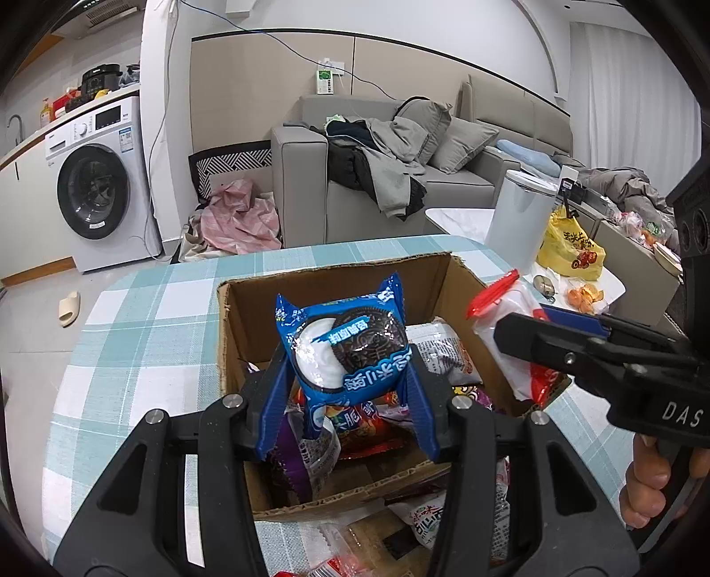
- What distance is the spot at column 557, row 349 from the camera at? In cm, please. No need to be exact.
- I'd estimate 10 centimeters.
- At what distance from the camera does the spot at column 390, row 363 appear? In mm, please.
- Somewhere near 101 millimeters.
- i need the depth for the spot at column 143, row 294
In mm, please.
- Estimated at 400 millimeters.
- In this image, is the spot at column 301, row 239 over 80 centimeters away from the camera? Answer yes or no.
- Yes.
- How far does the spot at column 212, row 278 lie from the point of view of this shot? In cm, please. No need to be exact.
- The camera is 45 centimeters from the spot at column 212, row 278.
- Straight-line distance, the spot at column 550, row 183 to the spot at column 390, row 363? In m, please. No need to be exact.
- 0.87 meters
